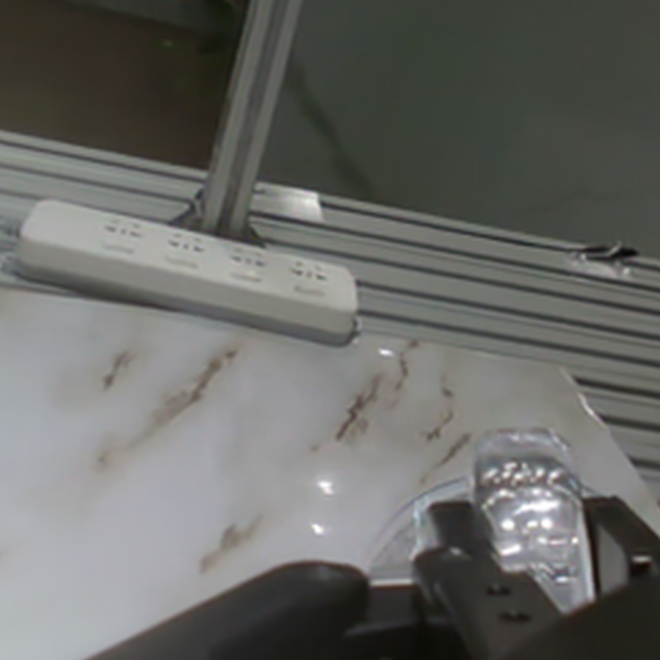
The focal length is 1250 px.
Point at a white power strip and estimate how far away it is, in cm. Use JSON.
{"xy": [95, 252], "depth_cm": 79.3}
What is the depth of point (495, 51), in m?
2.00
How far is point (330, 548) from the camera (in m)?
0.62
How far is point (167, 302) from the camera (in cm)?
79.8
